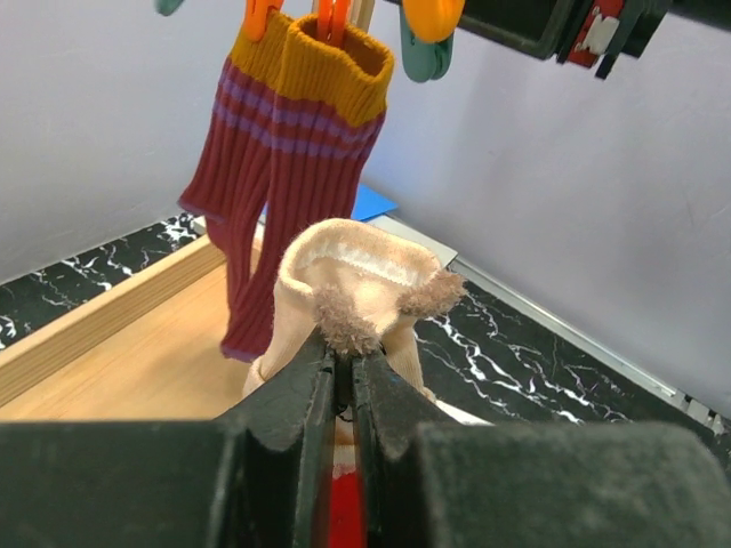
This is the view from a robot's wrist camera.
Which would the camera see as farther away: pixel (335,138) or pixel (711,510)?
A: pixel (711,510) B: pixel (335,138)

B

Okay, pixel (483,172) versus pixel (597,387): which one's closer to the camera?
A: pixel (483,172) B: pixel (597,387)

B

Between pixel (39,338) and pixel (358,419), which is nearer the lens?
A: pixel (39,338) B: pixel (358,419)

B

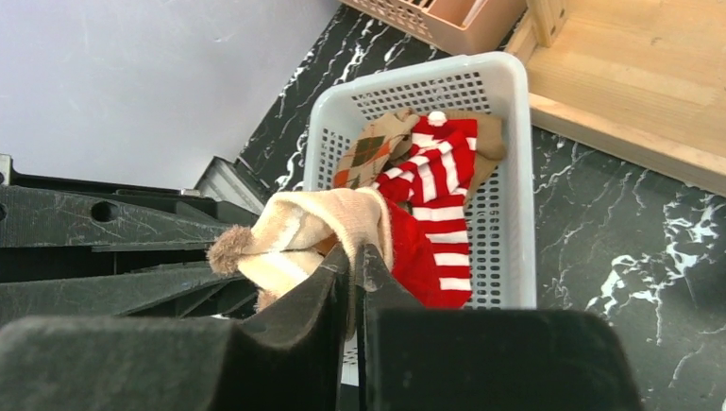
Which would the camera see as farther away: pixel (470,249) or pixel (181,140)?
A: pixel (181,140) B: pixel (470,249)

A

Okay, pixel (266,198) versus pixel (278,236): which one's closer to the camera?
A: pixel (278,236) B: pixel (266,198)

A

Between pixel (221,260) and pixel (559,262), which is nearer the lens?
A: pixel (221,260) B: pixel (559,262)

A

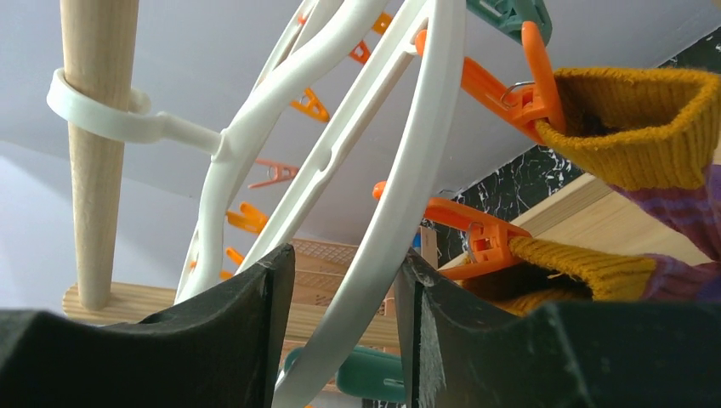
Which would the camera see as farther away: pixel (389,229) or pixel (513,194)?
A: pixel (513,194) B: pixel (389,229)

A

Okay, pixel (408,286) versus pixel (31,240): which one's closer to the camera?
A: pixel (31,240) B: pixel (408,286)

B

Between pixel (141,205) and pixel (412,227), which is nearer the lens?
A: pixel (141,205) B: pixel (412,227)

B

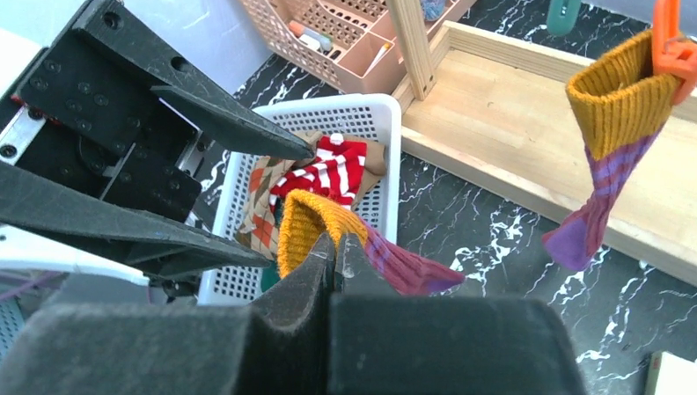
Which would the camera see as farther away: pixel (25,76) or pixel (436,379)?
A: pixel (436,379) B: pixel (25,76)

B

Okay, pixel (557,143) versus pixel (25,102): which one's closer to the camera?
A: pixel (25,102) B: pixel (557,143)

A

Between pixel (261,2) and pixel (349,235), which is nearer the lens?
A: pixel (349,235) B: pixel (261,2)

A

